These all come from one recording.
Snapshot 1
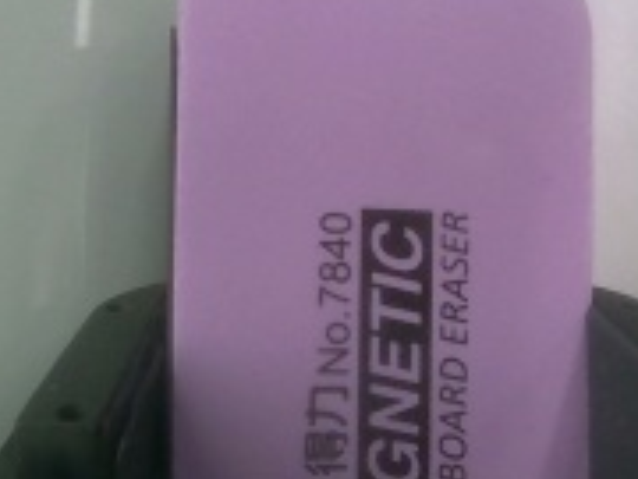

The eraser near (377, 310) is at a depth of 8.0 cm.
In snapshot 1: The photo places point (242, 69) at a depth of 8.3 cm.
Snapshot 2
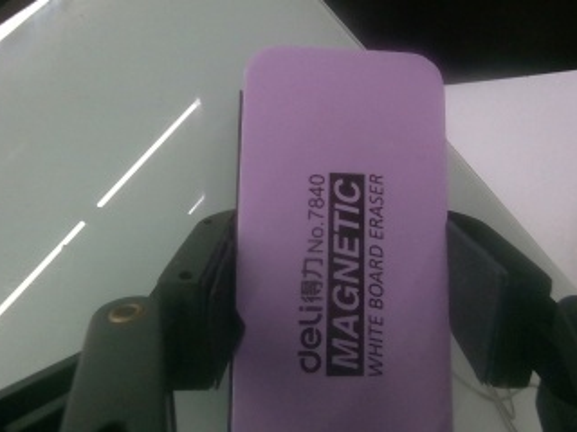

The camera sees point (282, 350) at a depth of 7.7 cm.
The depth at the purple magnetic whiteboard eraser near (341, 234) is 8.1 cm.
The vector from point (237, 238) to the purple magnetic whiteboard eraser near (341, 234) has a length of 2.3 cm.
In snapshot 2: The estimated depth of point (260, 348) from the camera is 7.8 cm.
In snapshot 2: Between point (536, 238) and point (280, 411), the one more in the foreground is point (280, 411).
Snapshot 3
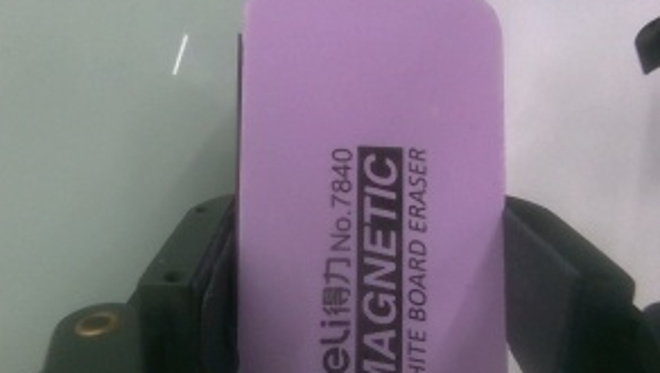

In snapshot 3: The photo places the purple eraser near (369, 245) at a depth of 8.0 cm.
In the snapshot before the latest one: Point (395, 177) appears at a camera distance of 8.4 cm.
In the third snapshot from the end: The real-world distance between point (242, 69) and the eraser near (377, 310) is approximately 2.9 cm.
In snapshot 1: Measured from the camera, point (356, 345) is 7.9 cm away.
